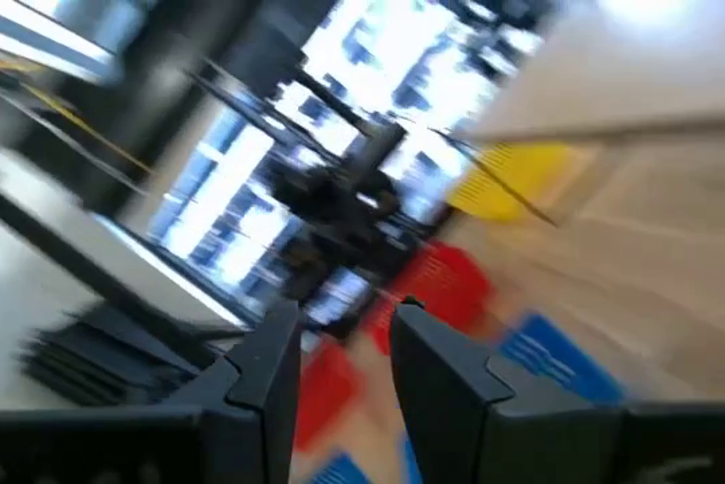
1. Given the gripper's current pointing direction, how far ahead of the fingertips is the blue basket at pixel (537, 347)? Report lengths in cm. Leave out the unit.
18.0
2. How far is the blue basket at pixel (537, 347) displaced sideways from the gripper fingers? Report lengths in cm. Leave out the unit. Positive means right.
16.2
